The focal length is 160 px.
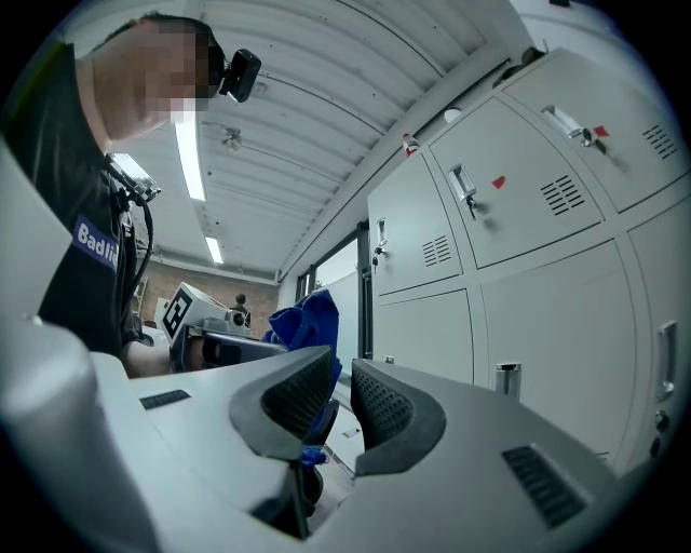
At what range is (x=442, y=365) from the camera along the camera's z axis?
0.947ft

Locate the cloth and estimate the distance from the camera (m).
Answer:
(308, 319), 0.130 m

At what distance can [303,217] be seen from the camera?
237.1 cm

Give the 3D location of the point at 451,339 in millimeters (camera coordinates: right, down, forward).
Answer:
(219, 138, 287)

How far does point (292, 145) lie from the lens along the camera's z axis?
51.55 inches

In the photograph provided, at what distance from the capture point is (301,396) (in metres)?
0.072

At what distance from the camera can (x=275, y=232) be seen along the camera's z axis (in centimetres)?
268.7

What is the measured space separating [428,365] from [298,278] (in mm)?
3814

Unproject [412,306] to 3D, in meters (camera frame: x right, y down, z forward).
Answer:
(0.171, 0.085, 0.391)

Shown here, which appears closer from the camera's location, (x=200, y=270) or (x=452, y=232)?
(x=452, y=232)

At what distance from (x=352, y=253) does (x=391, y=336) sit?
76.82 inches

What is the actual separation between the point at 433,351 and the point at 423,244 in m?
0.261

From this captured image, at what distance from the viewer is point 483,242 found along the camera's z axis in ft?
0.877

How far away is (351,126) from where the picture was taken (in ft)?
3.825

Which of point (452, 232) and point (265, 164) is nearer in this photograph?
point (452, 232)

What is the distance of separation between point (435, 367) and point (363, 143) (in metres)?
1.760

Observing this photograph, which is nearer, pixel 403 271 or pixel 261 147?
pixel 403 271

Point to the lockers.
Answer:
(518, 217)

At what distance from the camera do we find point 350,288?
2181 mm
